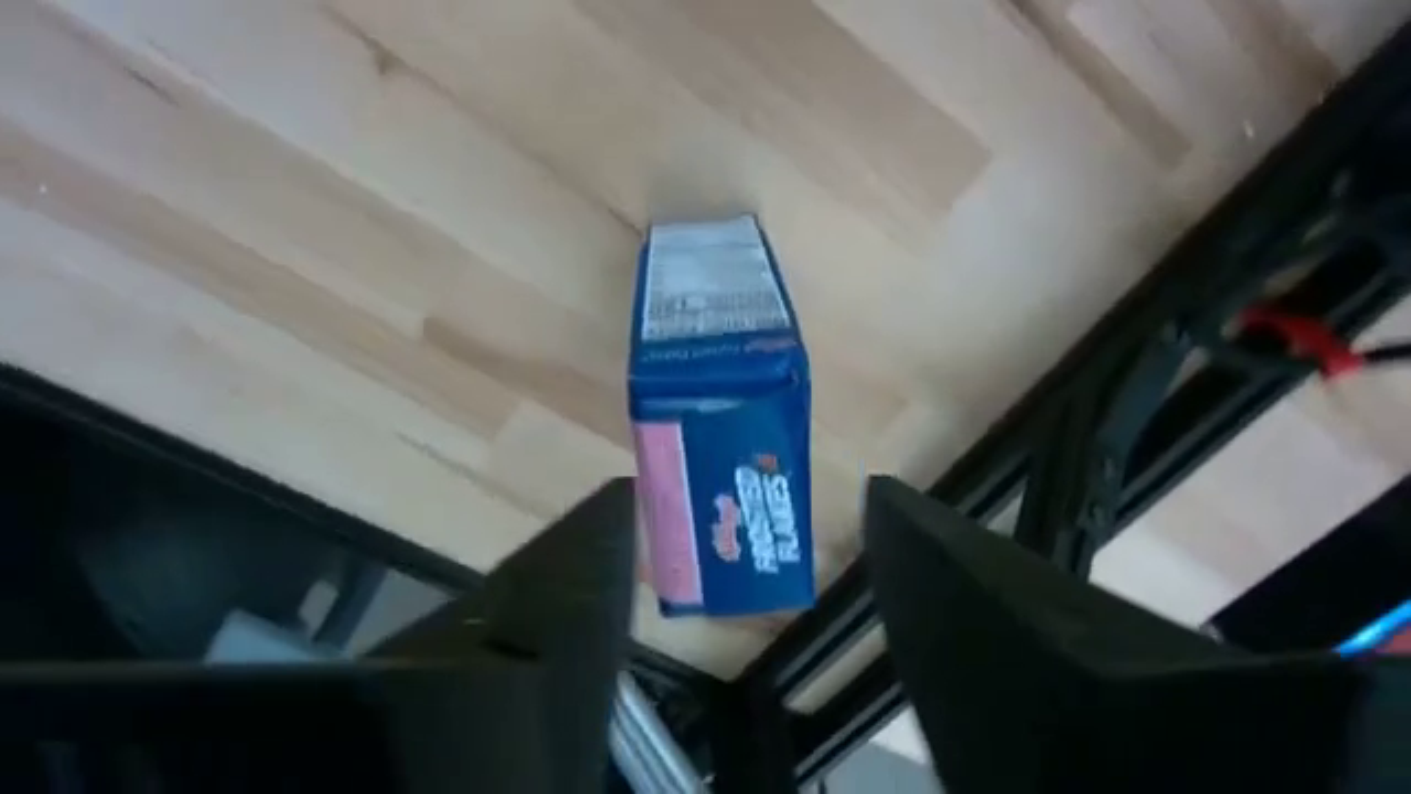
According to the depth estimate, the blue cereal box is 6.1 inches from the camera.
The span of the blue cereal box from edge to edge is 1.5 inches.
